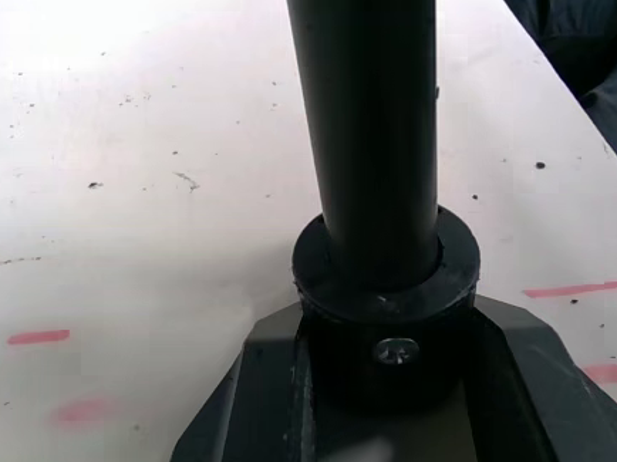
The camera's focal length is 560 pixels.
Along the camera's viewing axis, point (x=603, y=191) is 132 millimetres out.
Seen from the camera, point (x=110, y=269) lies at a depth of 117 millimetres.
Relative to the camera, point (x=3, y=66) sits at a depth of 178 millimetres.
